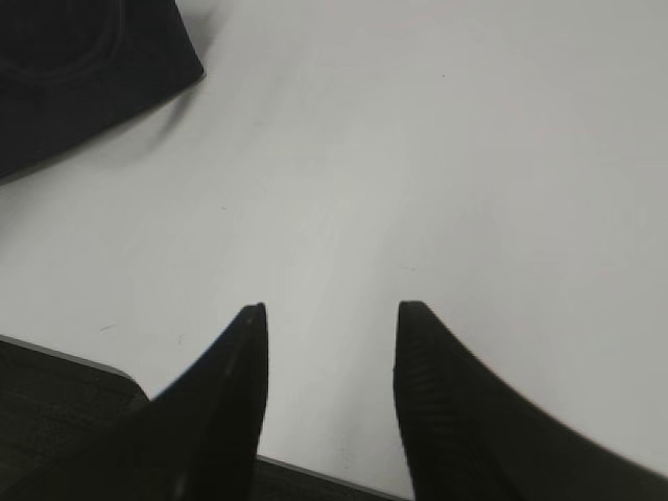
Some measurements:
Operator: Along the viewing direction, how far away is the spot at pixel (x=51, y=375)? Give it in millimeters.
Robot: 331 mm
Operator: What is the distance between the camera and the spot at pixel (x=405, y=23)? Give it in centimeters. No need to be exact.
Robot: 56 cm
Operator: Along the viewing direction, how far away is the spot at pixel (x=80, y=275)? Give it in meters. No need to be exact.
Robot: 0.37 m
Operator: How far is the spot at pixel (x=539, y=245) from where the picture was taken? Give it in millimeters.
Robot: 400 mm
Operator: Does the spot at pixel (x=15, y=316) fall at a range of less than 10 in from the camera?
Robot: no
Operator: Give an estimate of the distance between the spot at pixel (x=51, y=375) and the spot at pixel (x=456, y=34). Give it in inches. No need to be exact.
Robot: 19 in
